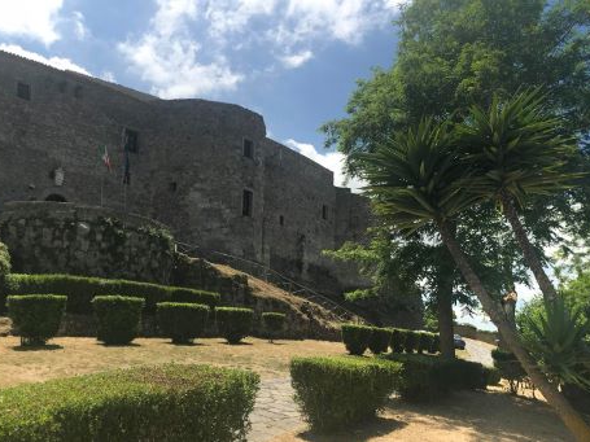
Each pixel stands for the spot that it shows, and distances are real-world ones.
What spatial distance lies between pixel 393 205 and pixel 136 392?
194 inches

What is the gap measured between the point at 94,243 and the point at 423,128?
1555 centimetres

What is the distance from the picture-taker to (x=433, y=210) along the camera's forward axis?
8.54 m

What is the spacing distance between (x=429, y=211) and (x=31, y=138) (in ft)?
82.7

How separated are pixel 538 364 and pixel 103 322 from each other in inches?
407

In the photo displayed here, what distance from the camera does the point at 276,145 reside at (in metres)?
41.6

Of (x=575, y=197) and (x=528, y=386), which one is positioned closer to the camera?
(x=575, y=197)

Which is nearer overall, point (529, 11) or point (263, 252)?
point (529, 11)

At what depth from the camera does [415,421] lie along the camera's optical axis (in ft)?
34.6

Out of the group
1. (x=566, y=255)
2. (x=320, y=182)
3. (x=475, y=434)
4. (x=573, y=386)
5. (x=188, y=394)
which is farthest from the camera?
(x=320, y=182)

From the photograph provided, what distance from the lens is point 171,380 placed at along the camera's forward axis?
6.13 m

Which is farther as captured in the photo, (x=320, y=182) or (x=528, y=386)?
(x=320, y=182)

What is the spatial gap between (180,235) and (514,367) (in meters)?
21.0

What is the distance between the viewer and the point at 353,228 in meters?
49.8

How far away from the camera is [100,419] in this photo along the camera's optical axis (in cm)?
470

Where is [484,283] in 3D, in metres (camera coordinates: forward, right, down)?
(14.05, 4.05, 1.39)

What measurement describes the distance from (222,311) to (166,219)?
16.9 meters

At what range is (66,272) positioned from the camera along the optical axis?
19.9 m

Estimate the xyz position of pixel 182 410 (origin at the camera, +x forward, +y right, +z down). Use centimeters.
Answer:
(584, -118, 197)

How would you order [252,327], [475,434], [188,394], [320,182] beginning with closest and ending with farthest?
[188,394]
[475,434]
[252,327]
[320,182]

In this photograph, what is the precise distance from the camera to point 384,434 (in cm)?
911

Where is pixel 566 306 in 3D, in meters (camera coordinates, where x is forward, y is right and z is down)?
(7.74, 3.12, 1.03)

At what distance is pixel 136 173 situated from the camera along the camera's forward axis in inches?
1329
